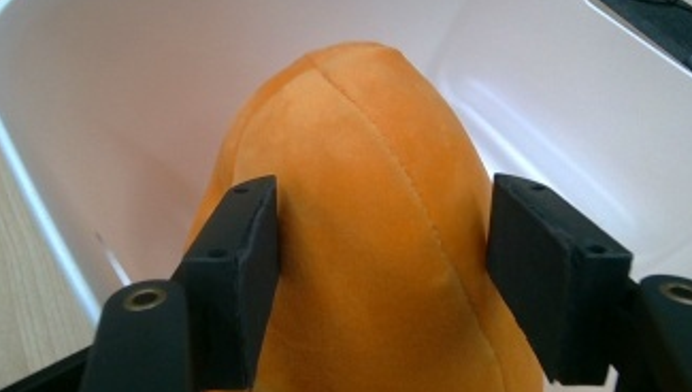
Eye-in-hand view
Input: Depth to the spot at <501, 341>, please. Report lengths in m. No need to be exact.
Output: 0.10 meters
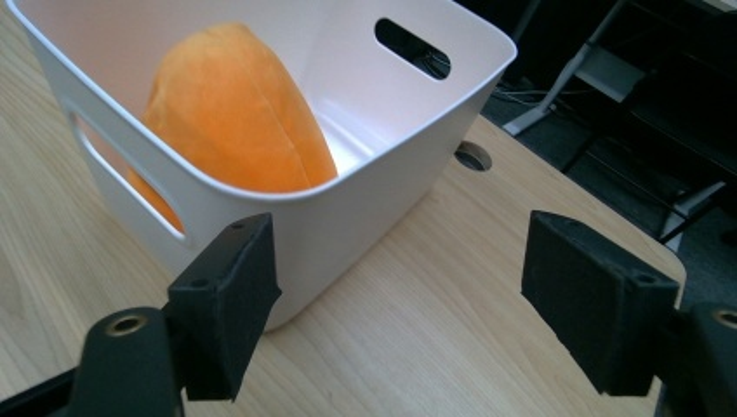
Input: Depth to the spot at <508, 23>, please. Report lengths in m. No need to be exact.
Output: 1.89 meters
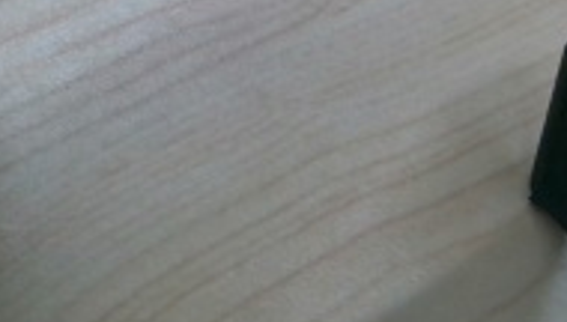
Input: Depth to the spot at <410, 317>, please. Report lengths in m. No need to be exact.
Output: 0.10 meters
